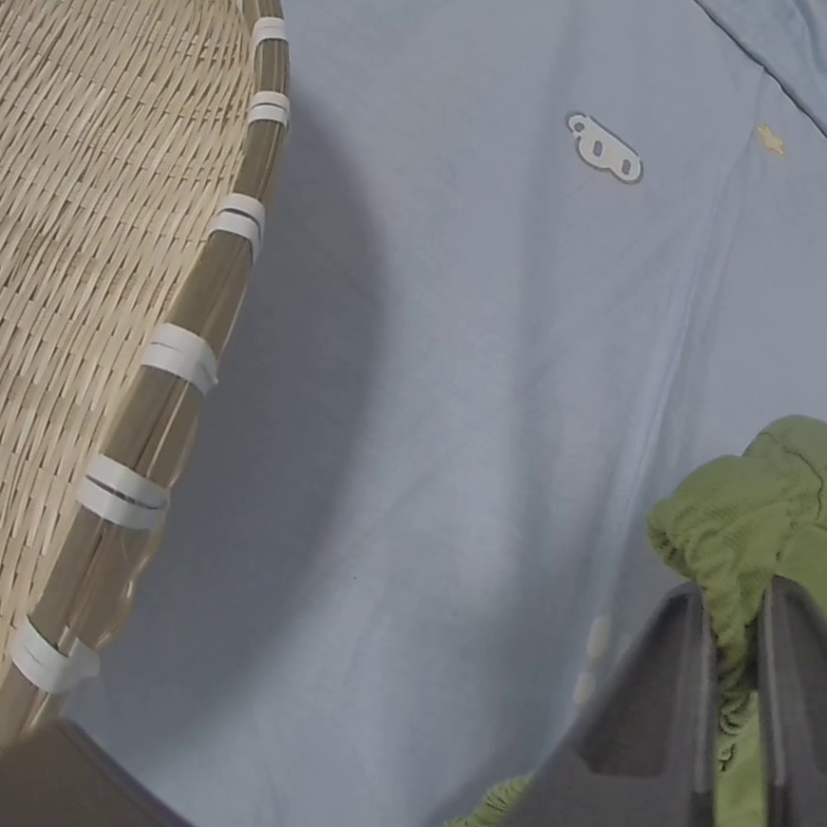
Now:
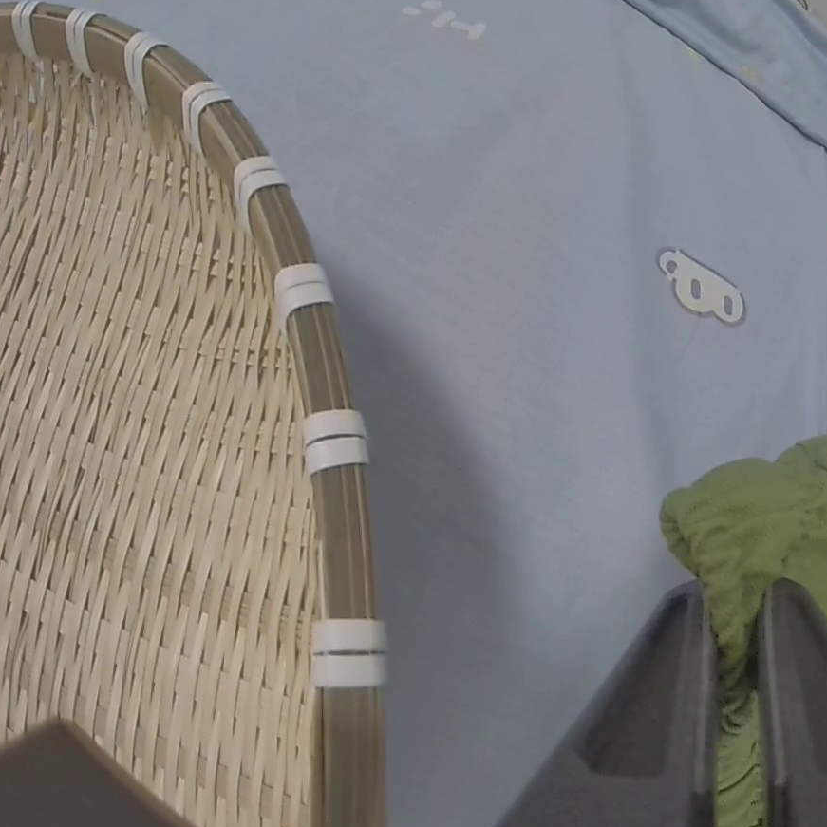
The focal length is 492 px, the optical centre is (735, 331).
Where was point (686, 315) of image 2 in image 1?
[584, 167]
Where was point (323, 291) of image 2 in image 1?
[283, 37]
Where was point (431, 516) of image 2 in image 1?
[330, 267]
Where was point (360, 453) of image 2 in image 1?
[282, 120]
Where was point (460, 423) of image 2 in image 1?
[369, 205]
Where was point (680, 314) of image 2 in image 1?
[578, 165]
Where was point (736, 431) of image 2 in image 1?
[609, 263]
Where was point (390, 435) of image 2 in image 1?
[308, 204]
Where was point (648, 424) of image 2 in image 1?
[528, 239]
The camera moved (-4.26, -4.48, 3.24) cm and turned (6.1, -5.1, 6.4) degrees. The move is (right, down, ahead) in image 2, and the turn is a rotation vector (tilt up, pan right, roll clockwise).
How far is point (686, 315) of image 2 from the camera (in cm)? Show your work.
Same point in image 1: (584, 167)
Lens distortion: too large to triangulate
Depth ≈ 22.8 cm
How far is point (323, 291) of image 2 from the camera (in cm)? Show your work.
Same point in image 1: (283, 37)
Lens distortion: too large to triangulate
Depth ≈ 6.9 cm
